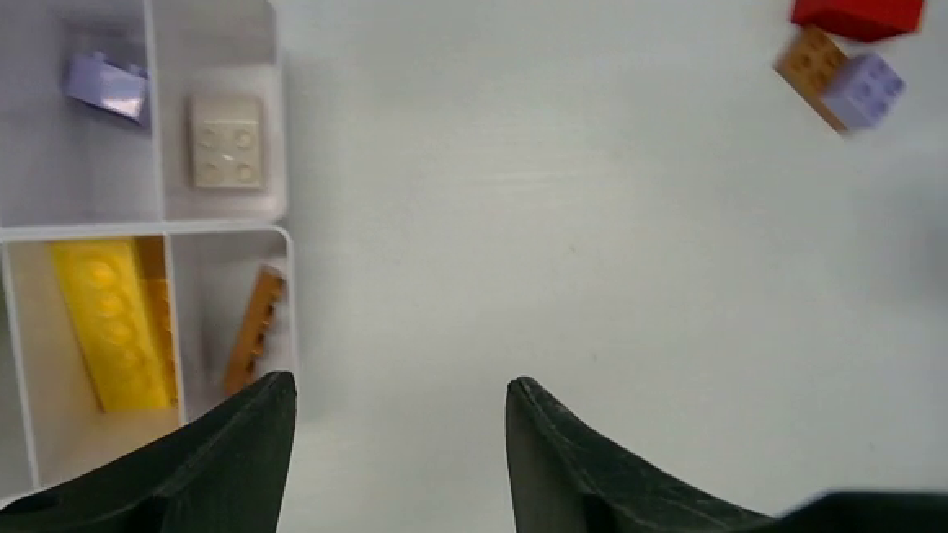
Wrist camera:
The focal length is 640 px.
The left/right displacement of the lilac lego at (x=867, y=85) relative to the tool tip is 26 centimetres right.
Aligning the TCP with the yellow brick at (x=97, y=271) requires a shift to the left.
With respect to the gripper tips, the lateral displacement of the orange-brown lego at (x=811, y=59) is 24 centimetres right.
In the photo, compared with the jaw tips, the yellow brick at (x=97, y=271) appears higher.
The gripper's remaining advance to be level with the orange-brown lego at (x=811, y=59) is 28 centimetres.
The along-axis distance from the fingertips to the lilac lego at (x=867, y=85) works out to 25 centimetres.
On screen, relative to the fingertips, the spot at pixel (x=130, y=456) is lower.
